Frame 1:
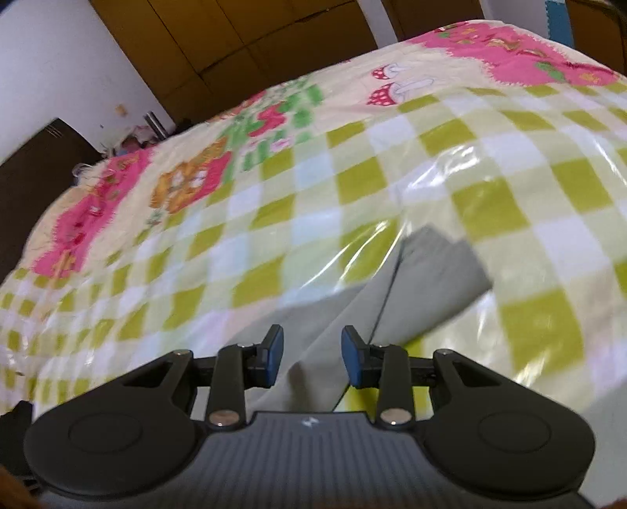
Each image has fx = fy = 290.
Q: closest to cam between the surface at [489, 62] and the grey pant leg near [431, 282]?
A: grey pant leg near [431, 282]
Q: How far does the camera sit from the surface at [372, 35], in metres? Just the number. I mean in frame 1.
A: 1.559
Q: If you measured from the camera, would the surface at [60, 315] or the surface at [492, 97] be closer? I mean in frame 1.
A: surface at [492, 97]
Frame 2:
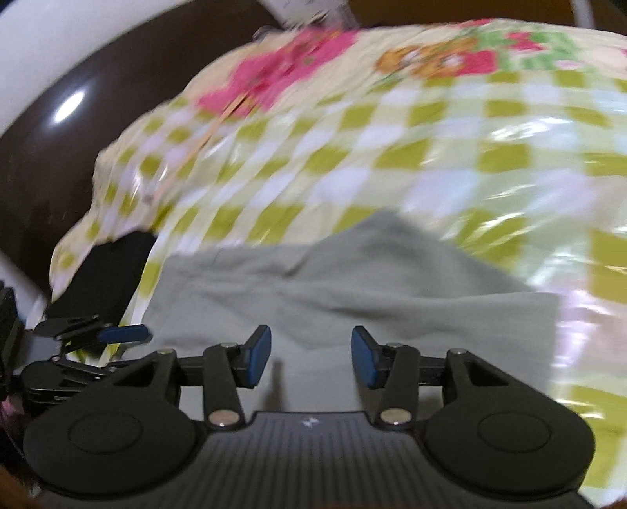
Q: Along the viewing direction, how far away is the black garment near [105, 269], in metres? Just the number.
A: 0.453
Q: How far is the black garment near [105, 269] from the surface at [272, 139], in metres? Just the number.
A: 0.396
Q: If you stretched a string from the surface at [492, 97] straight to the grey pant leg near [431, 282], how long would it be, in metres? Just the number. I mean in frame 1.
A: 0.306
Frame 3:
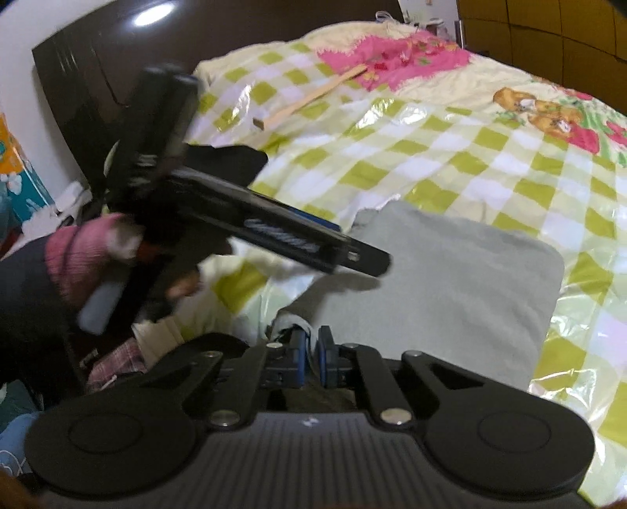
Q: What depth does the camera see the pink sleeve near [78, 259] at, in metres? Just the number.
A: 0.147
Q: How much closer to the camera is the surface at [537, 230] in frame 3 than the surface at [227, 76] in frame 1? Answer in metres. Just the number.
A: 1.546
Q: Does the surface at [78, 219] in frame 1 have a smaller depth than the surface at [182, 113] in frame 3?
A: No.
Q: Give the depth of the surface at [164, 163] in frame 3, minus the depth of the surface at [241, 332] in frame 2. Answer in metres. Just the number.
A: -0.091
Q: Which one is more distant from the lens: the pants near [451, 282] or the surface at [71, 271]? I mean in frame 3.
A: pants near [451, 282]
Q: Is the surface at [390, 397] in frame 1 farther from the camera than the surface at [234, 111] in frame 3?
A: No.
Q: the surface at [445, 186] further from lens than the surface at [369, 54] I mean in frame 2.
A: No.
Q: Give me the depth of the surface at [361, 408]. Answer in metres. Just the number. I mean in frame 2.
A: 0.146
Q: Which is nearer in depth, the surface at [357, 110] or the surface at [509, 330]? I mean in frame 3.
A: surface at [509, 330]
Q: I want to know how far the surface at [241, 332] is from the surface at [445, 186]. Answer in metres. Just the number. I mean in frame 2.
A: 0.209
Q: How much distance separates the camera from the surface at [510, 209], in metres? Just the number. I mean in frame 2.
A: 0.178
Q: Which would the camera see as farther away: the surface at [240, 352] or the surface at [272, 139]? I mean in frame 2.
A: surface at [272, 139]
